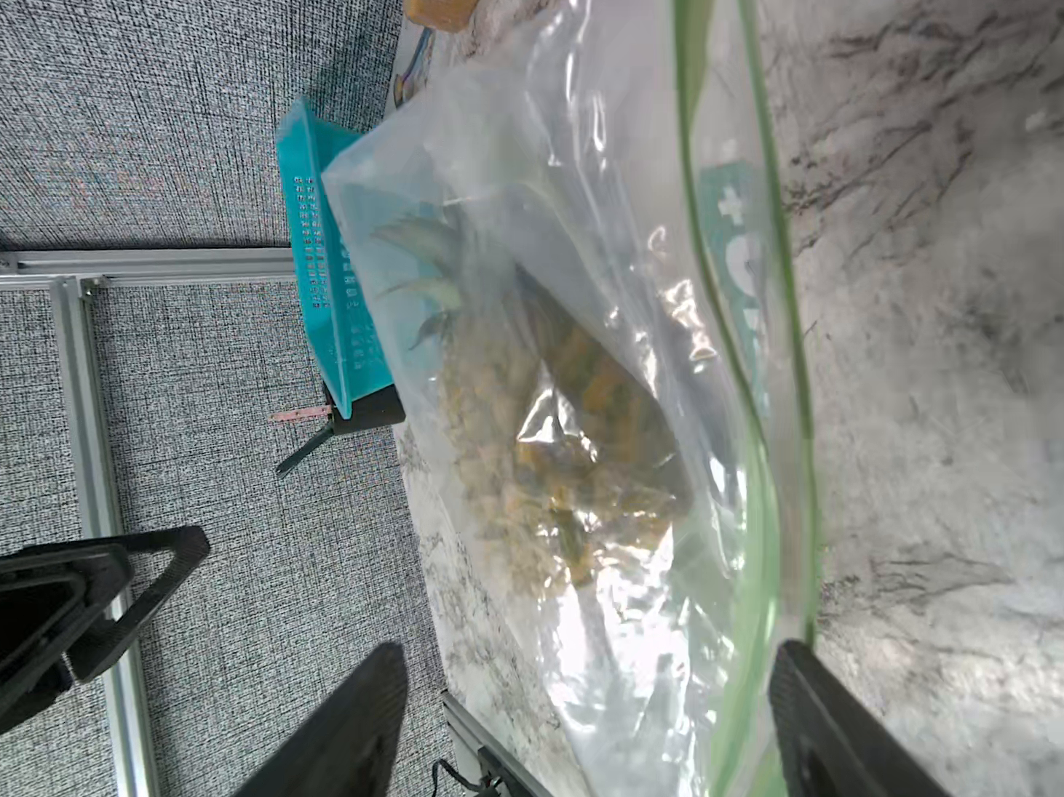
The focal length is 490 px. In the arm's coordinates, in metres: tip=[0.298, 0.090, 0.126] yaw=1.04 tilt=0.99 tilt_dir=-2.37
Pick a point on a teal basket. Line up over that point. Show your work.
Teal basket: pixel (341, 335)
Spot straight below the gripper: (891, 515)
Offset right in the picture ~ -0.418 m
Offset up in the picture ~ 0.018 m
Picture right, in the arm's axes = (cos(yaw), sin(yaw)) = (cos(1.04), sin(1.04)) = (0.506, 0.862)
Picture up, in the arm's axes = (-sin(yaw), cos(yaw)) = (-0.862, 0.506)
Move = offset right * picture right + offset up * picture up = -0.418 * (0.506, 0.862) + 0.018 * (-0.862, 0.506) = (-0.227, -0.351) m
New position = tip + move = (0.298, 0.090) + (-0.227, -0.351) = (0.071, -0.261) m
Distance to move = sqrt((-0.227)**2 + (-0.351)**2) = 0.418 m
Lined up before moving (within 0.02 m)? 0.418 >= 0.02, so no
